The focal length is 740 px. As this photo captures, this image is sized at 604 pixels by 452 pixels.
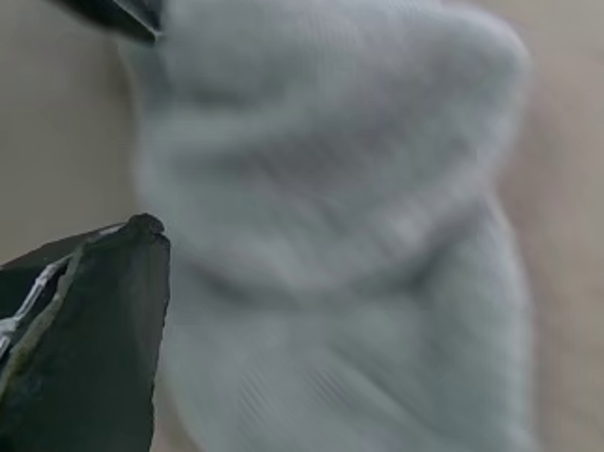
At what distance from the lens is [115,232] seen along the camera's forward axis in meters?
0.095

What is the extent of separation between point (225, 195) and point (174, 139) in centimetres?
1.7

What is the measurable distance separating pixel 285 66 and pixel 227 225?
32mm

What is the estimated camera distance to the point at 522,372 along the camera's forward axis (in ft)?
0.421

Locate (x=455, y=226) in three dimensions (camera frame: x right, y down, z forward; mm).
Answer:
(29, 0, 136)

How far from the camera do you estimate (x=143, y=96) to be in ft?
0.517

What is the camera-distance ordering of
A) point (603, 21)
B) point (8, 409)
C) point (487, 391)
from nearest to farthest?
point (8, 409)
point (487, 391)
point (603, 21)

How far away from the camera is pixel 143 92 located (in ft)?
0.518

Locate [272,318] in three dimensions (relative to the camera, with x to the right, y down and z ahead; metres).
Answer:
(-0.005, 0.016, 0.135)

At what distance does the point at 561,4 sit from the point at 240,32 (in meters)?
0.087

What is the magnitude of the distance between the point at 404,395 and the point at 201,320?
3.8cm

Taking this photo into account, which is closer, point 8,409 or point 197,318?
point 8,409

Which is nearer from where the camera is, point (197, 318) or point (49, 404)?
point (49, 404)

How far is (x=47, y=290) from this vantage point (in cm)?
7.5

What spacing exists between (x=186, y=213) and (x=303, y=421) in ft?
0.143

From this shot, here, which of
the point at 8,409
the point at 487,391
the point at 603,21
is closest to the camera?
the point at 8,409

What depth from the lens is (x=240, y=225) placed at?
0.138m

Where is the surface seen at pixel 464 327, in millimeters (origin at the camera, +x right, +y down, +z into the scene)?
(29, 18, 132)

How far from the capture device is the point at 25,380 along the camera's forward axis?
0.065 m

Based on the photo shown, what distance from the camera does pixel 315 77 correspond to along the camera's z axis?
0.448 ft

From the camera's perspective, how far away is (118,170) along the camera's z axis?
15.2 cm

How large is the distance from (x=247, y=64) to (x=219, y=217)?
30 mm

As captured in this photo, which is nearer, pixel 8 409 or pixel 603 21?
pixel 8 409
